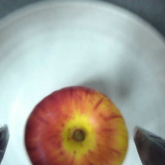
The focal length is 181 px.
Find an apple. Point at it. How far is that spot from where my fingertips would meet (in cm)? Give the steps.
Where the fingertips would meet: pixel (72, 131), depth ≈ 13.4 cm
Apple: pixel (77, 136), depth ≈ 10.4 cm
Forward = object depth - fingertip depth = 10.4 - 13.4 = -3.0 cm
Right of the fingertips ≈ 0.3 cm
Down from the fingertips ≈ -0.3 cm
Total distance = √(forward² + right² + down²) = √((-3.0)² + 0.3² + (-0.3)²) = 3.0 cm
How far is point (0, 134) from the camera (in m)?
0.114
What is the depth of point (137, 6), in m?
0.161
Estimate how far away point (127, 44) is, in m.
0.146
